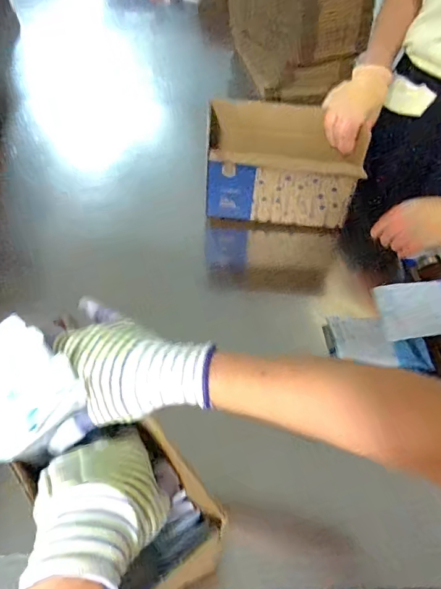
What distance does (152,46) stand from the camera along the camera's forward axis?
2.004 metres

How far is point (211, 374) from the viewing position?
32.3cm

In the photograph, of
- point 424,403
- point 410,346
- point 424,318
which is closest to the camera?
point 424,403

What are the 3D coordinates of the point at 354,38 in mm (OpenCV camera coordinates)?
(312, -592, 1012)

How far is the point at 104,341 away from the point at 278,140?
518 millimetres

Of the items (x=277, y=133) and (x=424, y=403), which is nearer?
(x=424, y=403)

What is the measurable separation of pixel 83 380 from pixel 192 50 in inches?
82.04

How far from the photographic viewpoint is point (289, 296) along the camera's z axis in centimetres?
82.1

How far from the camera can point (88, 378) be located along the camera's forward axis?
0.339m

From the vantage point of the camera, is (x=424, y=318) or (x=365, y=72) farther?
(x=365, y=72)

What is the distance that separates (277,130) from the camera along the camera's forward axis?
723 mm

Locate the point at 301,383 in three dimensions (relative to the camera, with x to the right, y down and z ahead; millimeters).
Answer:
(58, 64, 314)

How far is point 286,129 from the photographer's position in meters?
0.721

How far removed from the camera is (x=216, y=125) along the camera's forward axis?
754 millimetres

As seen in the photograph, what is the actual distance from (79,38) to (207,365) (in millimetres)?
2192

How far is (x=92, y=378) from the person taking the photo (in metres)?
0.338

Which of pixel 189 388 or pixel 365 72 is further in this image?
pixel 365 72

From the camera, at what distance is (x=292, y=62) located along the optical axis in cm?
102.7

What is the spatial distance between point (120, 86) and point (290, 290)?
1817 mm

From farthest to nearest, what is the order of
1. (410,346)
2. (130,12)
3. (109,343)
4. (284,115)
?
(130,12) > (284,115) > (410,346) > (109,343)

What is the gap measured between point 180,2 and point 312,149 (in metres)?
1.595

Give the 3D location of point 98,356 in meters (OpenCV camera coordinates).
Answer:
(-0.096, 0.049, 0.343)

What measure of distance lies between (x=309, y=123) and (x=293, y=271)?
25.3 cm
